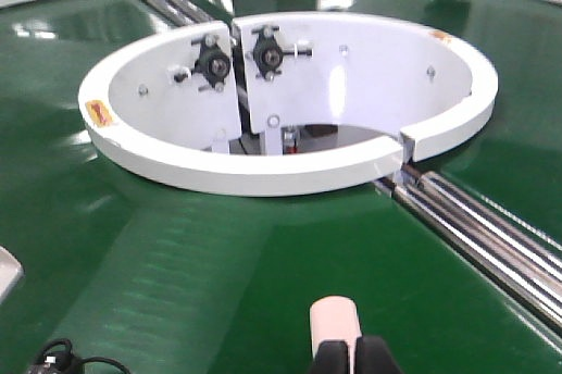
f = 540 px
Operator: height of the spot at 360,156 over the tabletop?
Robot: 4.0 centimetres
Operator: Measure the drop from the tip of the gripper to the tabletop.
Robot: 27.1 centimetres
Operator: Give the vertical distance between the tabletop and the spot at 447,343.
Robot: 0.0 centimetres
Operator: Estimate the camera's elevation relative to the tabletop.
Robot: 37.0 centimetres
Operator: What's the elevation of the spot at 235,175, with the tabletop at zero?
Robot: 3.5 centimetres
